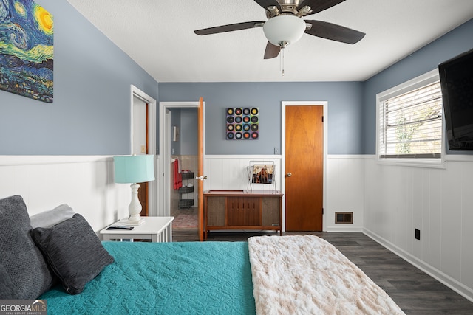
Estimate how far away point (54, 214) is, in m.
1.52
